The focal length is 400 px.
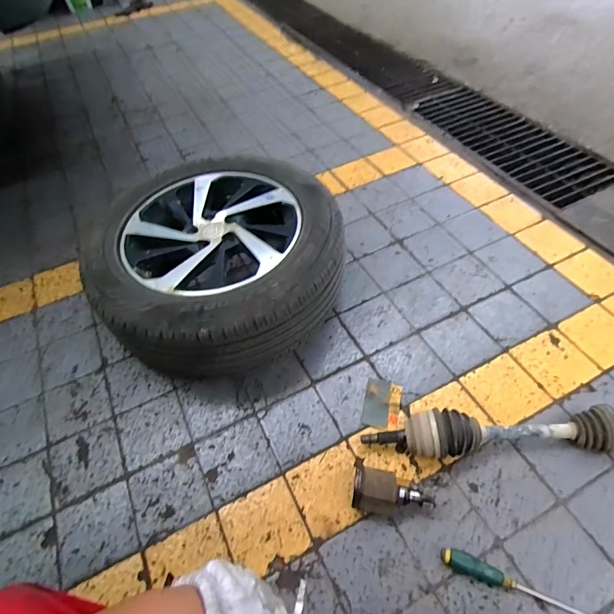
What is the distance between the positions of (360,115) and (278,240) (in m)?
0.934

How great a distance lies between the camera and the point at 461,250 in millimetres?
1196

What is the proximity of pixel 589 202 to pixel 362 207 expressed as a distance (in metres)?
0.753

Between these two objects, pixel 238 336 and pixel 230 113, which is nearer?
pixel 238 336

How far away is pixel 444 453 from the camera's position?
79.7 centimetres

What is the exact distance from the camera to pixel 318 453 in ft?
2.885

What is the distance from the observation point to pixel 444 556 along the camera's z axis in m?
0.728

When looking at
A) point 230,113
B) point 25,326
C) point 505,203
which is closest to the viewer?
point 25,326

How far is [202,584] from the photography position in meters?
0.326

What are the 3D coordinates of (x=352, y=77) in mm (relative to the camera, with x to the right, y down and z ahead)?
(221, -1121, 1952)

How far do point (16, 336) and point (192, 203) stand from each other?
63.4 cm

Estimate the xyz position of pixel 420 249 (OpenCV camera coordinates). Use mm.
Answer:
(347, -176, 1217)

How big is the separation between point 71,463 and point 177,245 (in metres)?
0.567

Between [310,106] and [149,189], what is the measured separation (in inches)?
40.27

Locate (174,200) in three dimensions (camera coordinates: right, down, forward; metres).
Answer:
(-0.365, -0.293, 1.103)

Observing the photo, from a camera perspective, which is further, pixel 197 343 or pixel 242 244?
pixel 242 244

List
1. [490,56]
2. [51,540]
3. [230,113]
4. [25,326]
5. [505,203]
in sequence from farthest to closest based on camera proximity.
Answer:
[490,56], [230,113], [505,203], [25,326], [51,540]

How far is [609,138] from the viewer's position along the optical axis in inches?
59.87

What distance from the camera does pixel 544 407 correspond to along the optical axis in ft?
2.928

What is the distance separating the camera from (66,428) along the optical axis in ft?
3.174

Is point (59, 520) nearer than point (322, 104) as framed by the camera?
Yes

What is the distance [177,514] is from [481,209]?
1220 mm

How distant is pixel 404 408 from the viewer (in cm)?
92.4
